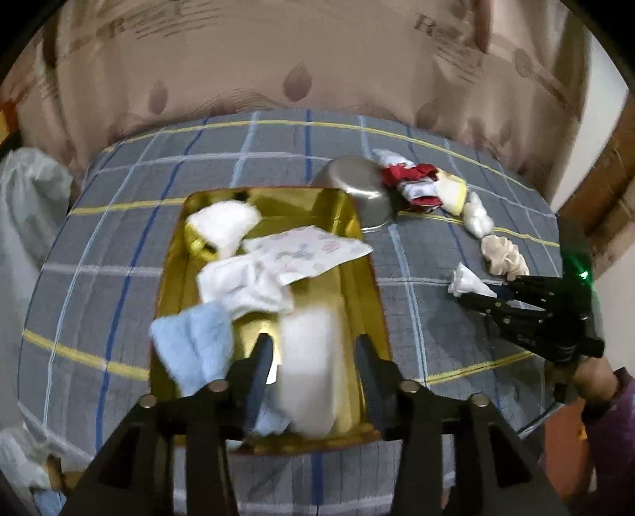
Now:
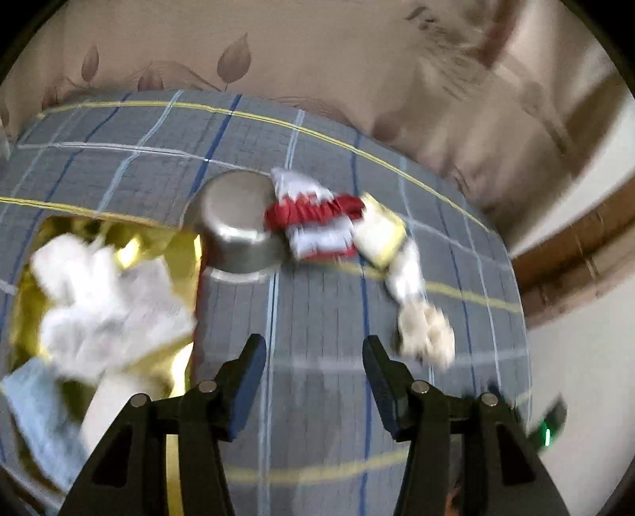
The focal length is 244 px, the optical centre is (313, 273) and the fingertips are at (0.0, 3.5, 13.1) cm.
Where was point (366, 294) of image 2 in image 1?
[455, 234]
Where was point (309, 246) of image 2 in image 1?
[417, 194]
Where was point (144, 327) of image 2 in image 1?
[329, 249]
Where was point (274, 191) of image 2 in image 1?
[378, 164]
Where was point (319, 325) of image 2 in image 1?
[432, 255]
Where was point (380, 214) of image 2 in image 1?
[446, 178]
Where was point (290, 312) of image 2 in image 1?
[411, 249]
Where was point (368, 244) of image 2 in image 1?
[446, 199]
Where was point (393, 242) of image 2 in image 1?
[462, 195]
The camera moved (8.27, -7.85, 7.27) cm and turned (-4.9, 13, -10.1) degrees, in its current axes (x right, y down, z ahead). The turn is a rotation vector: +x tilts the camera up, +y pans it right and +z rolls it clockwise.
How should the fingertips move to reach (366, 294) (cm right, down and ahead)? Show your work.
Match in image 1: (455, 234)
Lens distortion: noticeable, but triangulation still works here
Corrected for the turn = (455, 234) rotated by (4.9, -13, 10.1) degrees = (396, 236)
Parallax in y = 236 - 294 = -58 px
Pixels from centre = 236 - 273 = -37 px
Depth = (focal length * move down - pixels from centre * move ahead) / parallax = (244 * (-7.85) - (-37) * 7.27) / (-58) = (-1915.4 - (-268.99)) / (-58) = -1646.41 / (-58) = 28.4 cm
Right of the camera = (x - centre x) * depth / focal length = (366 - 313) * 28.4 / 244 = 6.2 cm
Down from the camera = (y - centre y) * depth / focal length = (294 - 273) * 28.4 / 244 = 2.4 cm
From the fingertips = (right, down, depth) - fingertips = (6.2, 2.4, 28.4) - (0.0, 3.5, 13.1) = (6.2, -1.1, 15.3) cm
Between the fingers? no
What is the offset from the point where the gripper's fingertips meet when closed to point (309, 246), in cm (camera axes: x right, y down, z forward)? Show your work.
Match in image 1: (417, 194)
Lens distortion: too large to triangulate
Depth ≈ 20.7 cm
Right of the camera = (x - centre x) * depth / focal length = (309 - 313) * 20.7 / 244 = -0.3 cm
Down from the camera = (y - centre y) * depth / focal length = (246 - 273) * 20.7 / 244 = -2.3 cm
From the fingertips = (right, down, depth) - fingertips = (-0.3, -2.3, 20.7) - (0.0, 3.5, 13.1) = (-0.3, -5.8, 7.6) cm
Between the fingers? no
